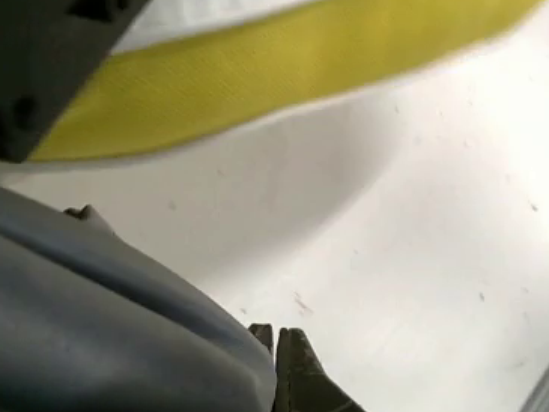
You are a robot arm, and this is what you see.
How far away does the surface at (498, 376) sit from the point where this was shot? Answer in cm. Roughly 36.7 centimeters.
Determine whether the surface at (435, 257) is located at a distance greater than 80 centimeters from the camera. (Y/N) N
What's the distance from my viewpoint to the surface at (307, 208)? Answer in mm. About 333 millimeters from the camera.
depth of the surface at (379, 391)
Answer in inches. The depth is 12.7 inches.
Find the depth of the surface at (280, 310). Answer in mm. The depth is 309 millimeters.
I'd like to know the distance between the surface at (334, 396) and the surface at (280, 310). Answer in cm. About 21.7 centimeters.
